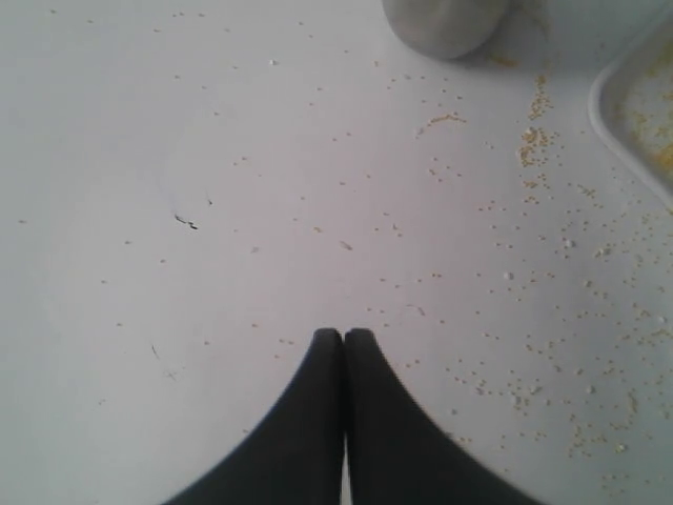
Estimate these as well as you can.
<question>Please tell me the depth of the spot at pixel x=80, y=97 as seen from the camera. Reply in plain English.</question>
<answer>Maybe 11.6 in.</answer>
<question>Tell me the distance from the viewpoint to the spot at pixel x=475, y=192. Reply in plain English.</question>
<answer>Maybe 11.8 in.</answer>
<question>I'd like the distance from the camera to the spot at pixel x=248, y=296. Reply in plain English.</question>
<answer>11.1 in or so.</answer>
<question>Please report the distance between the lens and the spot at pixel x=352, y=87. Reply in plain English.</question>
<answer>I'd estimate 12.0 in.</answer>
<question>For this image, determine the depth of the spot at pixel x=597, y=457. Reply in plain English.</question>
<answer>That's 11.0 in.</answer>
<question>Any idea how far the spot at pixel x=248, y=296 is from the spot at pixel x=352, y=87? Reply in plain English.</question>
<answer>roughly 5.3 in</answer>
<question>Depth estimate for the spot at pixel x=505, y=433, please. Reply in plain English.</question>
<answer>Around 11.0 in.</answer>
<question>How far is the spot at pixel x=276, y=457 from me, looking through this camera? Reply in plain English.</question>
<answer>Its depth is about 2.7 in.</answer>
